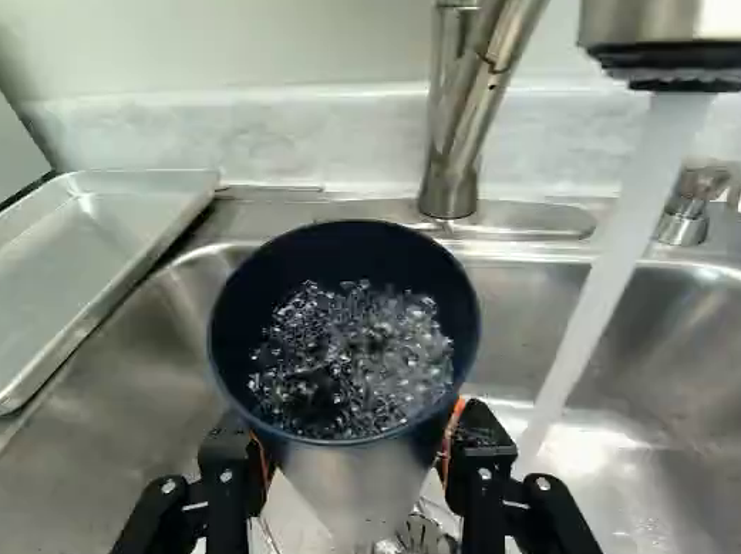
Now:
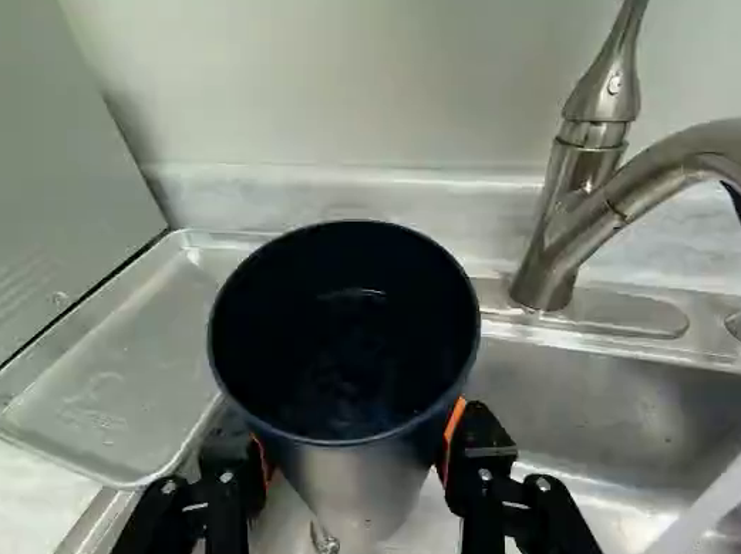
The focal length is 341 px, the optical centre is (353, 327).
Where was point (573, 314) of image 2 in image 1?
[482, 221]
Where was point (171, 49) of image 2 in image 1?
out of view
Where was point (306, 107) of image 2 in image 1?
[188, 15]
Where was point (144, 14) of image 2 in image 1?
out of view
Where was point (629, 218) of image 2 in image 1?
[500, 67]
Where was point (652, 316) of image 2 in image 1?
[562, 220]
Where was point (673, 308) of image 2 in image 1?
[581, 212]
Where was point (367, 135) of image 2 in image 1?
[260, 46]
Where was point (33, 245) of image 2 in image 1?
out of view
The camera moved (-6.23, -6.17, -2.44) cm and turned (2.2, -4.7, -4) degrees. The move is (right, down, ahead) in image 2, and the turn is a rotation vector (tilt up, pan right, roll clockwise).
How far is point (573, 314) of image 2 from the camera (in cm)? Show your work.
Match in image 1: (482, 221)
Lens distortion: small
Corrected for the turn = (482, 221) rotated by (-2.2, 4.7, 4) degrees = (520, 242)
Disparity in y = 242 - 314 = -72 px
Pixels from centre = 242 - 327 = -85 px
Depth = (focal length * move down - pixels from centre * move ahead) / disparity = (341 * (-6.17) - (-85) * (-2.44)) / (-72) = (-2103.97 - 207.4) / (-72) = -2311.37 / (-72) = 32.1 cm
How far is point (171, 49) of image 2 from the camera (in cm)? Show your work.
Match in image 1: out of view, so can't triangulate
Estimated depth ~ 37.6 cm
